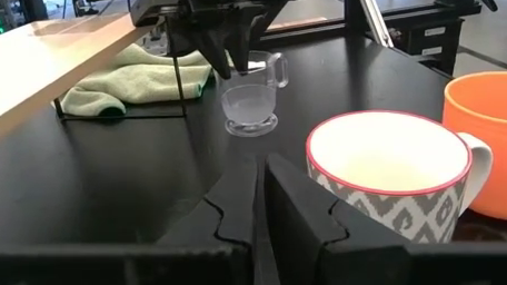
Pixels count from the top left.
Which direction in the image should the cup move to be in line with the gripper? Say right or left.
left
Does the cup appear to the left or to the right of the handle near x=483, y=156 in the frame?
left
